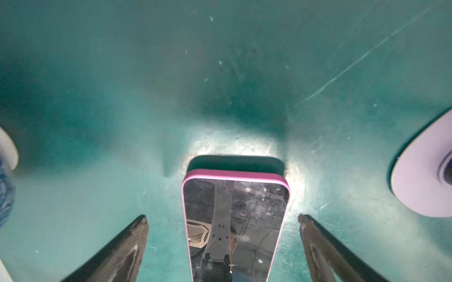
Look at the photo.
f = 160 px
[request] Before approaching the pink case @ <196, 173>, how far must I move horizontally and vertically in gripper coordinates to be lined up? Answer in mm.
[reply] The alignment correction needed for the pink case @ <196, 173> in the end effector's frame is 17 mm to the left and 22 mm up.
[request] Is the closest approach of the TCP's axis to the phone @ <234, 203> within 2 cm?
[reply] yes
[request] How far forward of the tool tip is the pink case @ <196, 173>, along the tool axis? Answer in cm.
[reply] About 1.7 cm.
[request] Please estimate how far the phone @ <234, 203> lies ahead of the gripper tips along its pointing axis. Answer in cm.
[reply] Approximately 1.5 cm.
